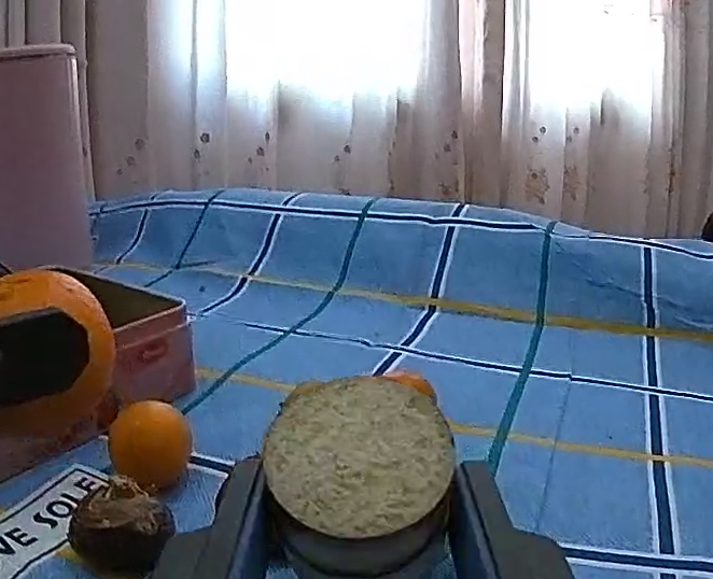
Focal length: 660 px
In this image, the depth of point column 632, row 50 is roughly 1983 millimeters.
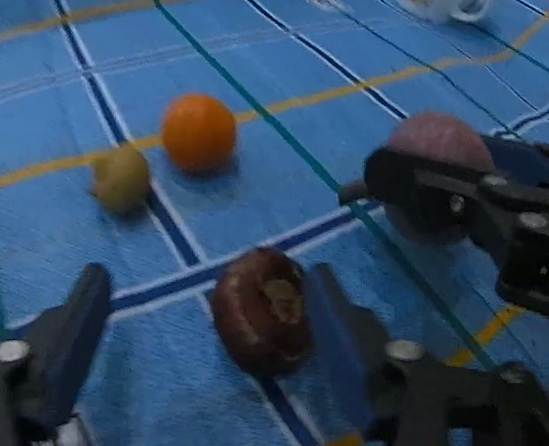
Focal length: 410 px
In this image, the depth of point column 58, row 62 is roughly 221 millimeters.
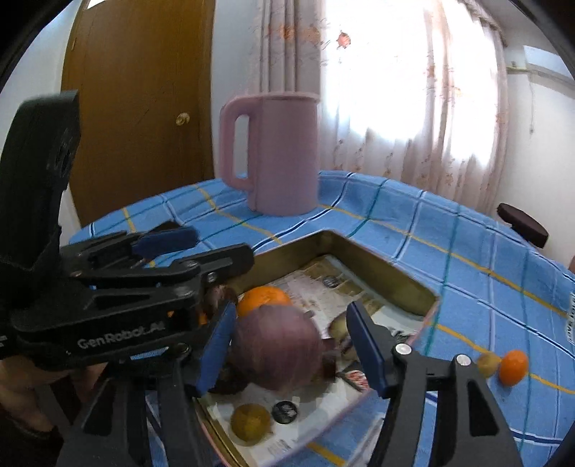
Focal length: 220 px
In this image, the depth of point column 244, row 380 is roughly 127 millimeters.
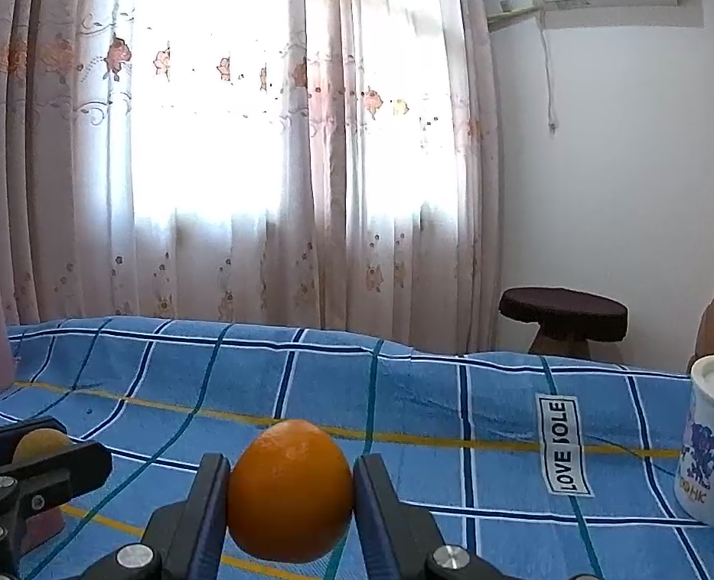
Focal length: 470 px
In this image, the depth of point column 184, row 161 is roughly 1214 millimeters.
